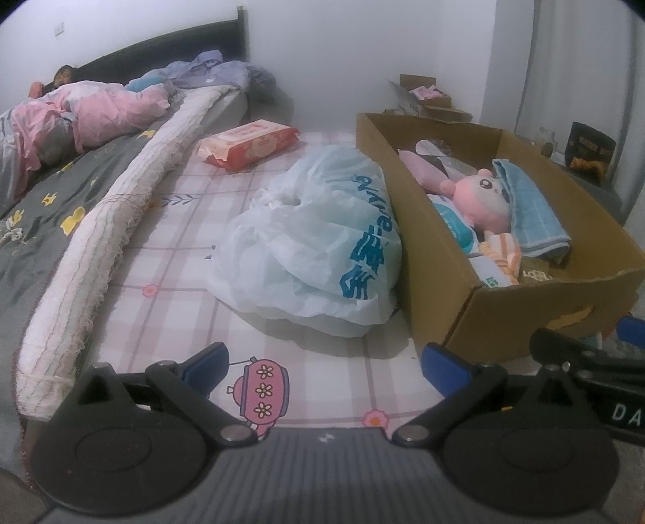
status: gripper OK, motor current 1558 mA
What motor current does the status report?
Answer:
The status reports a motor current of 1558 mA.
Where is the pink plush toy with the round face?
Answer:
It's inside the large open cardboard box on the right.
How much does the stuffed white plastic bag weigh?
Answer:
I can't tell the bag's weight from a photo.
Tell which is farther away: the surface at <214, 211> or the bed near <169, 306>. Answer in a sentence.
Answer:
Comparing the surface at <214, 211> with the bed near <169, 306>, the object at greater depth is the surface at <214, 211>.
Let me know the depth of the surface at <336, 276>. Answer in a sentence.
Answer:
The depth at the surface at <336, 276> is 22.3 cm.
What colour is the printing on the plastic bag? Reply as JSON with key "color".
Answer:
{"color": "blue"}
